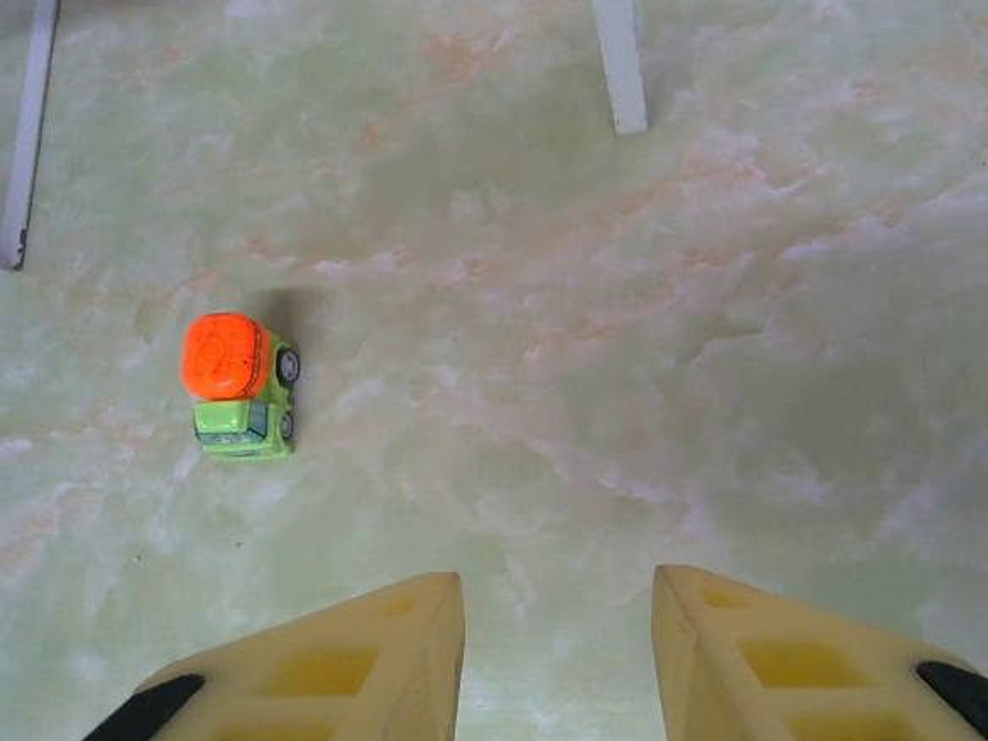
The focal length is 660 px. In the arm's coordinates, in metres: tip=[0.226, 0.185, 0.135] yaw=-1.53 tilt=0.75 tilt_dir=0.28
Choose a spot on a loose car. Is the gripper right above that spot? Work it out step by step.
Loose car: at (239, 383)
Where the gripper would land: (645, 565)
Error right in the picture ~ -0.128 m
Error up in the picture ~ 0.060 m
Picture right, in the arm's axes = (cos(yaw), sin(yaw)) = (cos(-1.53), sin(-1.53)) = (0.041, -0.999)
Picture up, in the arm's axes = (-sin(yaw), cos(yaw)) = (0.999, 0.041)
Move = error right * picture right + error up * picture up = -0.128 * (0.041, -0.999) + 0.060 * (0.999, 0.041) = (0.055, 0.130) m
Target = tip + move = (0.226, 0.185) + (0.055, 0.130) = (0.281, 0.315) m
Length of the move = sqrt(0.055**2 + 0.130**2) = 0.141 m
Lined up (within 0.02 m)? 0.141 >= 0.02, so no
